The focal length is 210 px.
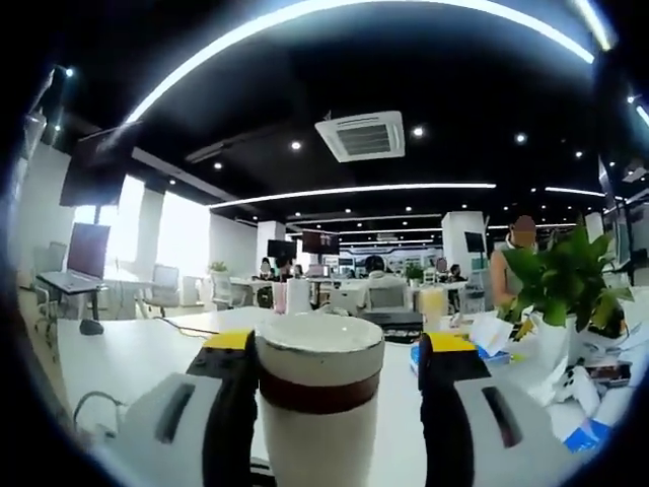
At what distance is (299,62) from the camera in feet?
5.350

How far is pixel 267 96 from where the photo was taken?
82.78 inches

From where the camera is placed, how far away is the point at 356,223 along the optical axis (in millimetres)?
5523

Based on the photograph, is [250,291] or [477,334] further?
[250,291]

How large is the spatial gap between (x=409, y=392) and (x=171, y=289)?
3244 mm

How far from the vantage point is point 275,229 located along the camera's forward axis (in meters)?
5.898

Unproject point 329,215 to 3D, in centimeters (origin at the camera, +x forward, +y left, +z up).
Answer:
(580.7, 18.2, 58.4)

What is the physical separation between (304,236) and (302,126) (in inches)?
66.09

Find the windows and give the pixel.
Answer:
[188, 244]

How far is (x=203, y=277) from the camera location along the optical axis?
12.650 ft

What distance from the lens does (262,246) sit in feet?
19.188

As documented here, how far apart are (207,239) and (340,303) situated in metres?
4.144

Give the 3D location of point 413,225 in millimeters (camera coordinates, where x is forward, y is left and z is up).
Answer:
(5364, -2030, 297)

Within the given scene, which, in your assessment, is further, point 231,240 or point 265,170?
point 231,240

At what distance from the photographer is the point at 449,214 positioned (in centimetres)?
513.2

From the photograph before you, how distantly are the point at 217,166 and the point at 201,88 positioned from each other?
6.786 feet

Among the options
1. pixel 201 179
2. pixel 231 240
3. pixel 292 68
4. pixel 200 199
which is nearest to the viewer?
pixel 292 68

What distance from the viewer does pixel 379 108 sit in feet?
7.587
